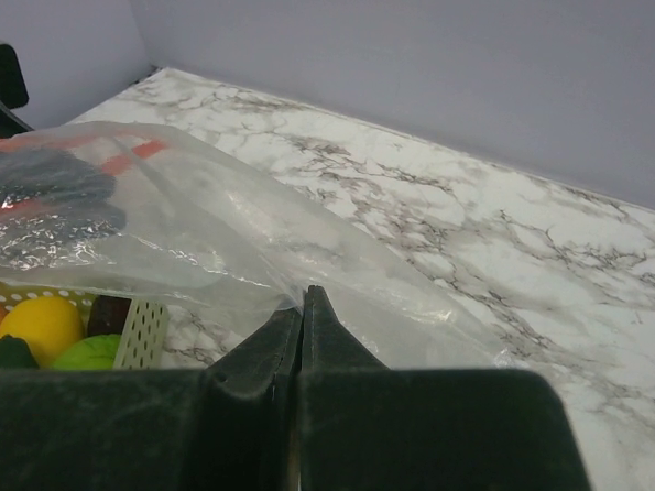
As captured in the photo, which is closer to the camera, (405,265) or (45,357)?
(45,357)

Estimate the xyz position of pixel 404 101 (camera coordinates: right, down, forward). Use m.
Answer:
(0.105, -0.196, 0.585)

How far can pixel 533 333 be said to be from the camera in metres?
0.39

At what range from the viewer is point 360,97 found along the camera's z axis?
620 mm

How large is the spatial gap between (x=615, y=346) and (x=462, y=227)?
0.18m

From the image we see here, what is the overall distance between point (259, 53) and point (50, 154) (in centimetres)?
52.8

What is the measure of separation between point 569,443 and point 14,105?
35.8 centimetres

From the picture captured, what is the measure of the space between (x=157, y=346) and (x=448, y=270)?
28.6 cm

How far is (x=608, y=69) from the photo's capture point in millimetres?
429

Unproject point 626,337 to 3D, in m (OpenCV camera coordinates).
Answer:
(0.265, 0.081, 0.381)

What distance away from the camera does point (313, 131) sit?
0.62 metres

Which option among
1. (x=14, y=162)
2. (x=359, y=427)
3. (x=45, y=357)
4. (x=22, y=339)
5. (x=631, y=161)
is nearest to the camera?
(x=359, y=427)

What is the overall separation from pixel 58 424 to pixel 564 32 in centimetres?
52.6

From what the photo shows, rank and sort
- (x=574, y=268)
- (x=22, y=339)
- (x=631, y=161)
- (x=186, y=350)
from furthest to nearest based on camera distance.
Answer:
1. (x=631, y=161)
2. (x=574, y=268)
3. (x=186, y=350)
4. (x=22, y=339)

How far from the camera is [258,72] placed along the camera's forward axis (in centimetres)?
69.5

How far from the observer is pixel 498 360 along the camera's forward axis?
0.36m

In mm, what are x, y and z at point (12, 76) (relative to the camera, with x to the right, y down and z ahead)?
(-205, -110, 276)

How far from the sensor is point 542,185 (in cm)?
52.1

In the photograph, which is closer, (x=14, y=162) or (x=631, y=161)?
(x=14, y=162)

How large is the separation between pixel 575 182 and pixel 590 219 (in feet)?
0.21

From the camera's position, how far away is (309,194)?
0.53 metres

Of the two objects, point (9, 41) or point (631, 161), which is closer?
point (631, 161)

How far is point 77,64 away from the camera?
0.71 meters
